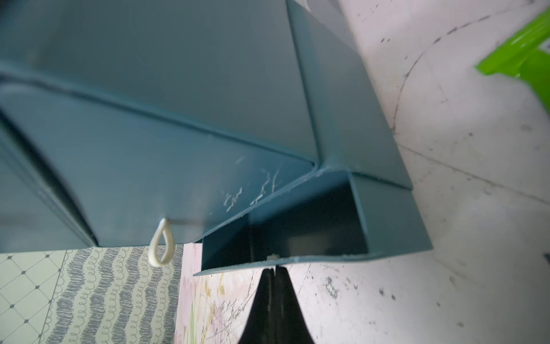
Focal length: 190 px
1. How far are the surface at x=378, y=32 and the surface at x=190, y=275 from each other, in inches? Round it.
Looks like 21 inches.
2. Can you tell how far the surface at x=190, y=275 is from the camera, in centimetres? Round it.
46 centimetres, roughly.
